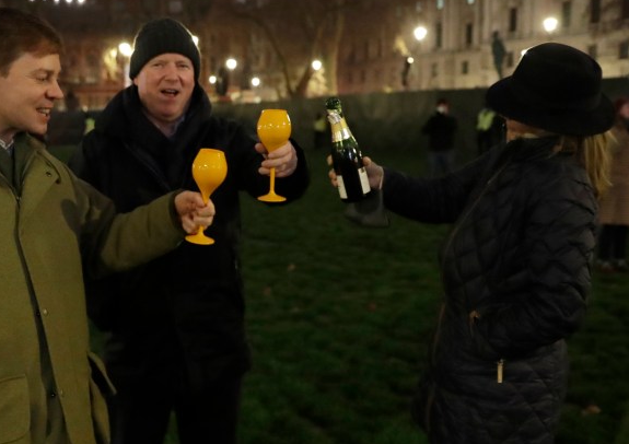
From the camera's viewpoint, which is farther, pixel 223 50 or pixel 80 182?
pixel 223 50

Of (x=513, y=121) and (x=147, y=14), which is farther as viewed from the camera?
(x=147, y=14)

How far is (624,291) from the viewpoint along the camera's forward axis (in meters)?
8.22

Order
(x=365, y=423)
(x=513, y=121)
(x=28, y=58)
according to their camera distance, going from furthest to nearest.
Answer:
(x=365, y=423)
(x=513, y=121)
(x=28, y=58)

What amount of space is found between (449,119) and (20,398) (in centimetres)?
1403

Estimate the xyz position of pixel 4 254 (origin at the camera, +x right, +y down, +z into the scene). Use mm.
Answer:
(-885, 93, 2114)

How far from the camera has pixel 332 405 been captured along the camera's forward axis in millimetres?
5125

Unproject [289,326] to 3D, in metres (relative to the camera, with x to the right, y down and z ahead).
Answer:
(-0.23, 0.94, 6.84)

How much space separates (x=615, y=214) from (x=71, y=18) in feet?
231

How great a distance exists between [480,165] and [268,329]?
397cm

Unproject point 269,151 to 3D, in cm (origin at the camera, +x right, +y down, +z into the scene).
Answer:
(-16, -26, 276)

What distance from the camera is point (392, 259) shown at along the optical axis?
966 centimetres

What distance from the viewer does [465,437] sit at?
8.88ft

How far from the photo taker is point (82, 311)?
239cm

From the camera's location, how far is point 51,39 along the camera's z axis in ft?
7.39

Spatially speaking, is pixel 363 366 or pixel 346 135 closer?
pixel 346 135

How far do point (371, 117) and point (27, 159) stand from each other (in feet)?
92.4

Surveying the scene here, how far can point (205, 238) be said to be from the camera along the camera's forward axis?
244cm

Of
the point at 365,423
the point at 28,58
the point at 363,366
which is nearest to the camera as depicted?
the point at 28,58

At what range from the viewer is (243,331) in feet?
9.96

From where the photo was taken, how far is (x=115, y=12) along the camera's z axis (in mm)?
63672

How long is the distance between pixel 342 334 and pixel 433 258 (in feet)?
11.2

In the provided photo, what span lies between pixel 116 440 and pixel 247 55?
7379 centimetres
